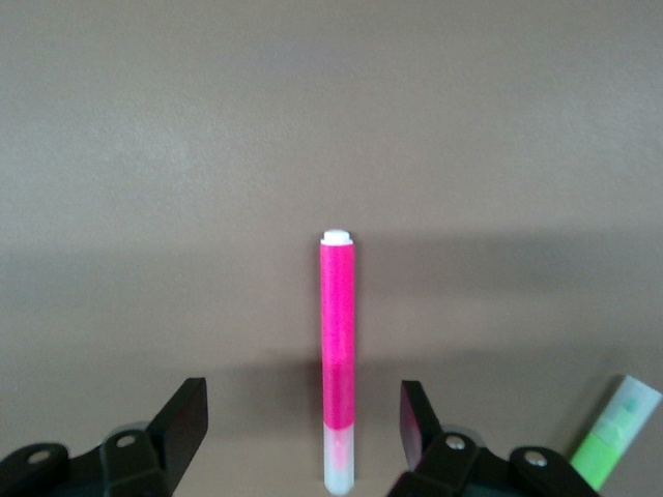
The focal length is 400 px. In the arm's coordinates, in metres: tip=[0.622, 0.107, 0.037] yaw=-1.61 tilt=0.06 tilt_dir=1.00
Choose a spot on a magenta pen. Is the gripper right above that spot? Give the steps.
Magenta pen: pixel (337, 247)
Where the gripper would land: (315, 361)
Gap right in the picture: about 0.012 m
Gap up in the picture: about 0.059 m
Picture right, in the arm's axes = (cos(yaw), sin(yaw)) = (cos(-1.61), sin(-1.61)) = (-0.039, -0.999)
Picture up, in the arm's axes = (-sin(yaw), cos(yaw)) = (0.999, -0.039)
Move = gap right * picture right + gap up * picture up = 0.012 * (-0.039, -0.999) + 0.059 * (0.999, -0.039) = (0.058, -0.014) m
Target = tip + move = (0.622, 0.107) + (0.058, -0.014) = (0.680, 0.093) m
Length of the move = sqrt(0.058^2 + (-0.014)^2) = 0.060 m
Lined up (within 0.02 m)? 0.060 >= 0.02, so no
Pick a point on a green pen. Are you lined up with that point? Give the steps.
Green pen: pixel (634, 401)
Where the gripper would land: (315, 361)
Gap right in the picture: about 0.156 m
Gap up in the picture: about -0.019 m
Picture right, in the arm's axes = (cos(yaw), sin(yaw)) = (cos(-1.61), sin(-1.61)) = (-0.039, -0.999)
Picture up, in the arm's axes = (-sin(yaw), cos(yaw)) = (0.999, -0.039)
Move = gap right * picture right + gap up * picture up = 0.156 * (-0.039, -0.999) + (-0.019) * (0.999, -0.039) = (-0.025, -0.155) m
Target = tip + move = (0.622, 0.107) + (-0.025, -0.155) = (0.597, -0.048) m
Length of the move = sqrt((-0.025)^2 + (-0.155)^2) = 0.157 m
Lined up (within 0.02 m)? 0.157 >= 0.02, so no
